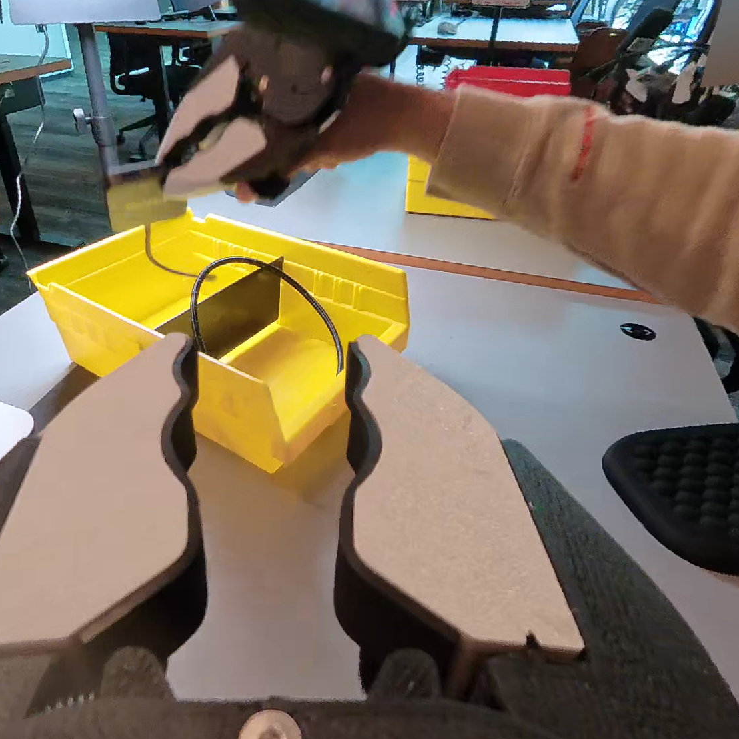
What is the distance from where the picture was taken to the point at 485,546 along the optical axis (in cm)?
7.8

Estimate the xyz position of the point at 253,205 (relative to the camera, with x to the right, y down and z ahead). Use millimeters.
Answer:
(-202, -268, 863)

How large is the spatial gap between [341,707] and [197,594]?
0.03 meters

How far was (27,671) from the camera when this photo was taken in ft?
0.17

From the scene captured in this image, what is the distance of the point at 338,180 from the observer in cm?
99.6

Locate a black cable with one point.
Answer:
(301, 291)

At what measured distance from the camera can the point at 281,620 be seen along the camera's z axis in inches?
12.99

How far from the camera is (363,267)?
518mm

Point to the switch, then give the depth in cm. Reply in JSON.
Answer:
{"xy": [140, 202], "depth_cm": 36.9}

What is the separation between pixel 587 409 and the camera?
54.2 centimetres

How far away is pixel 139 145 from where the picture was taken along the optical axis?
138.37 inches

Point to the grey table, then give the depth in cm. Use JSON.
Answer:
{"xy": [534, 361], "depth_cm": 59.8}

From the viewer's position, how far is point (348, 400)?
0.13 meters

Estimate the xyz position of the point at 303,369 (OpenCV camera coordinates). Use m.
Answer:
(-0.075, 0.000, 0.540)
